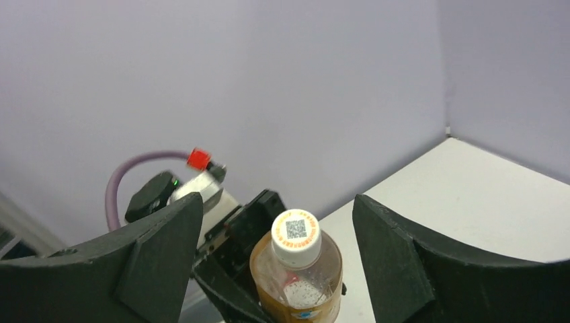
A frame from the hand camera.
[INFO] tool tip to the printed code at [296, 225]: 3 cm.
